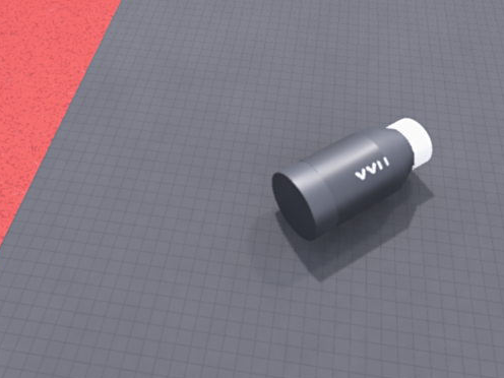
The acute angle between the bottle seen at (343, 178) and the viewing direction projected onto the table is 56 degrees.
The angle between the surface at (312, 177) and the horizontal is 0 degrees.
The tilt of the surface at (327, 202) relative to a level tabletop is 44 degrees.
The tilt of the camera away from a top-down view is 34 degrees.
